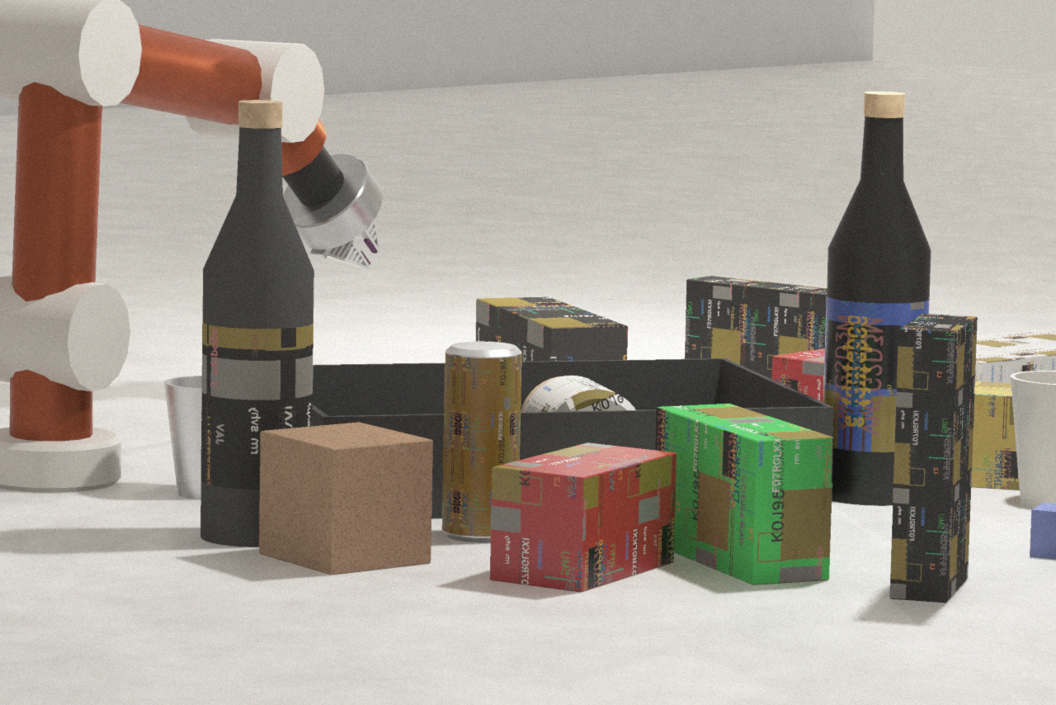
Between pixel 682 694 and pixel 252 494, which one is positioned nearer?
pixel 682 694

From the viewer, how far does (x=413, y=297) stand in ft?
13.405

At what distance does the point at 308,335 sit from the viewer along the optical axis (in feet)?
8.836

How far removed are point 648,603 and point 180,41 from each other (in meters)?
0.718

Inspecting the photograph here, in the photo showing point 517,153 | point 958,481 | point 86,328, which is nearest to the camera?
point 958,481

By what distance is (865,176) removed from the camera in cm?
289.8

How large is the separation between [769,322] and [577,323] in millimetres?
253

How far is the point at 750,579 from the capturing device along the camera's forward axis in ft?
8.509

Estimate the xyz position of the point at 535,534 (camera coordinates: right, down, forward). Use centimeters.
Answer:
(0.5, 11.8, 256.7)

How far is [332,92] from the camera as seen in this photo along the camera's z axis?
6971 mm

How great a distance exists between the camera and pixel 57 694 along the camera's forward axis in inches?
87.82

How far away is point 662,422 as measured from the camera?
8.884ft

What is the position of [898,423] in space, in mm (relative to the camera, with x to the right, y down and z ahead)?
(238, 45, 2539)

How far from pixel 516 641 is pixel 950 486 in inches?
12.66

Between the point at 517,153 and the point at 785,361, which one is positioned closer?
the point at 785,361

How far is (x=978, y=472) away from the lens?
298.8 cm

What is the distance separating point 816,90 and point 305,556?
15.790 ft
